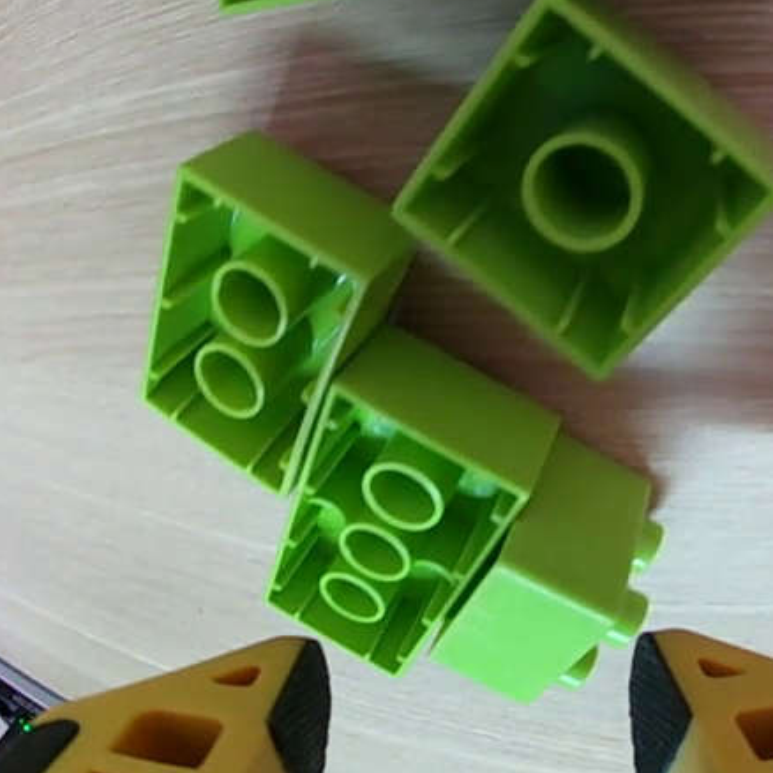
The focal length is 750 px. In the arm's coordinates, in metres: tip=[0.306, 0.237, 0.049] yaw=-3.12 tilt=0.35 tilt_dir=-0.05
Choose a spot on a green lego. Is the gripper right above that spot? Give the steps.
Green lego: at (588, 184)
Where the gripper would land: (508, 617)
Gap right in the image ~ 0.004 m
Gap up in the image ~ 0.058 m
Image right, in the arm's axes = (cos(yaw), sin(yaw)) = (cos(-3.12), sin(-3.12)) = (-1.000, -0.022)
Image up, in the arm's axes = (-sin(yaw), cos(yaw)) = (0.022, -1.000)
Move = gap right * image right + gap up * image up = 0.004 * (-1.000, -0.022) + 0.058 * (0.022, -1.000) = (-0.003, -0.058) m
Goal = tip + move = (0.306, 0.237) + (-0.003, -0.058) = (0.303, 0.179) m
Length of the move = sqrt((-0.003)**2 + (-0.058)**2) = 0.058 m
Lined up (within 0.02 m)? 0.058 >= 0.02, so no
